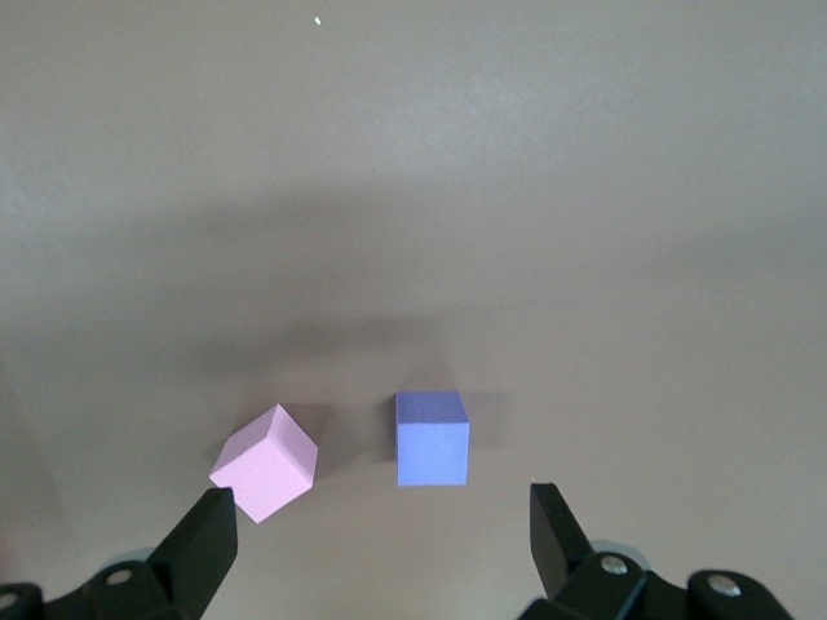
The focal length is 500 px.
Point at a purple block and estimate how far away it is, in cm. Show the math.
Position in the image: (432, 420)
Opposite edges: (432, 393), (432, 485)
Size in pixels = 485 − 393 = 92 px
Physical size ≈ 8.0 cm
Distance from the camera = focal length × physical size ÷ size in pixels = 500 × 8.0 ÷ 92 = 43.5 cm
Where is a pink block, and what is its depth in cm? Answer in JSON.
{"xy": [265, 461], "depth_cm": 40.7}
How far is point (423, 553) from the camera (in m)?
0.52
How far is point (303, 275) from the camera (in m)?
0.43
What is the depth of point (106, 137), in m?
0.39
